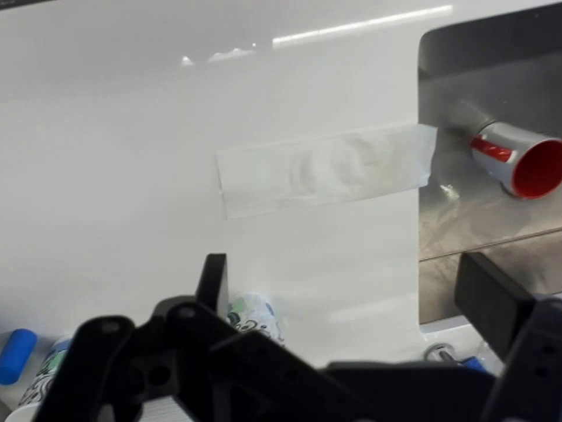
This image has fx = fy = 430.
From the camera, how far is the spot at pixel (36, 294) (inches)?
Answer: 19.3 inches.
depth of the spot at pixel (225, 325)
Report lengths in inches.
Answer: 4.2 inches.
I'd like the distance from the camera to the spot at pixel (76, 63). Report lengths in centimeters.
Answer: 38.5 centimeters.
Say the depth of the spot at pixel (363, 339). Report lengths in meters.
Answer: 0.606 meters.
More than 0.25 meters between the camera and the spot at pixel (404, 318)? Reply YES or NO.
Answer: YES.
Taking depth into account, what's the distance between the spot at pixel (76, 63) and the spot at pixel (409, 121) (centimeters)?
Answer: 33.3 centimeters.
